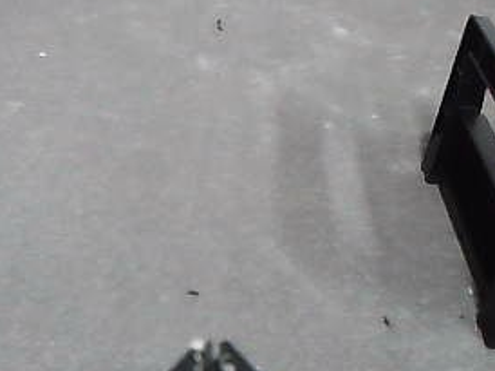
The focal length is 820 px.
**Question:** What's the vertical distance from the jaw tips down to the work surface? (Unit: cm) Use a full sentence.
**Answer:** The tool tip's height over the work surface is 10.4 centimetres.

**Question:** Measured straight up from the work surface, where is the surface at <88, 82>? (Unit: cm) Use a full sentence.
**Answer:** Measured up from the work surface, the surface at <88, 82> is at 0.0 centimetres.

